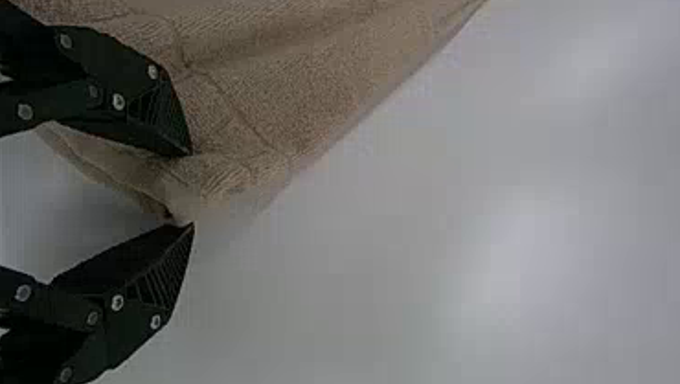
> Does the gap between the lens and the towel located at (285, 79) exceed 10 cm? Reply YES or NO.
YES.
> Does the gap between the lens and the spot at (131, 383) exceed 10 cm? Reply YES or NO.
YES.
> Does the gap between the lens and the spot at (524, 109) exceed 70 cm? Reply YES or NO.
NO.
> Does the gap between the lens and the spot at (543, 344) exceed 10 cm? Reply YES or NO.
YES.
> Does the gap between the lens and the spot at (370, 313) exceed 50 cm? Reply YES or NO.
NO.
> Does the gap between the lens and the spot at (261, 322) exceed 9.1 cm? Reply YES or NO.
YES.
